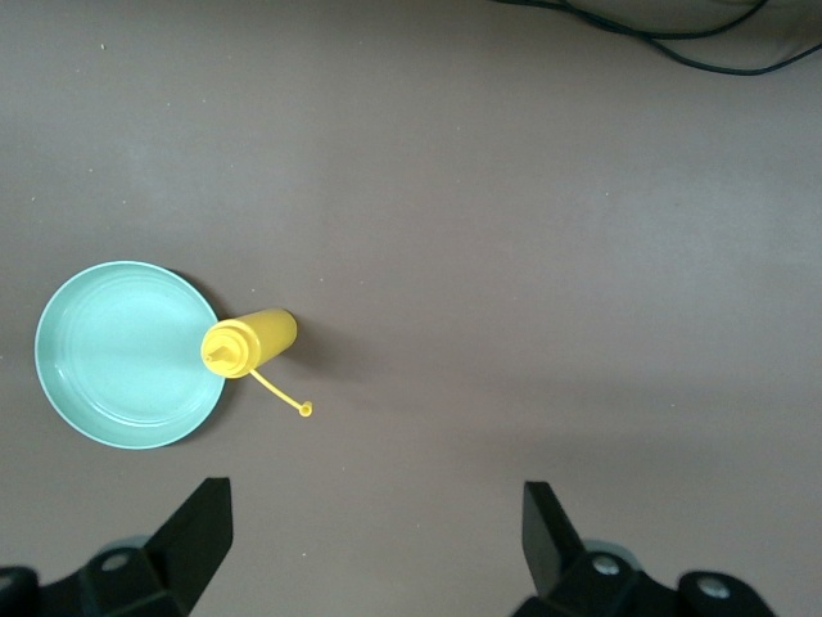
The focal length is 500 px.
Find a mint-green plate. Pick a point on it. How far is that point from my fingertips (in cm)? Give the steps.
Where the fingertips would meet: pixel (381, 491), depth ≈ 16.4 cm
Mint-green plate: pixel (123, 375), depth ≈ 53.5 cm
Ahead = object depth - fingertip depth = 53.5 - 16.4 = 37.1 cm
Right of the fingertips ≈ -30.4 cm
Down from the fingertips ≈ 1.1 cm
Total distance = √(ahead² + right² + down²) = √(37.1² + (-30.4)² + 1.1²) = 48.0 cm
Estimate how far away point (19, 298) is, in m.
0.532
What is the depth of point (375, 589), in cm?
56.7
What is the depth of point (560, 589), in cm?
9.7
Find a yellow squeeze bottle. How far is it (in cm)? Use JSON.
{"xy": [240, 343], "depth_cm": 38.9}
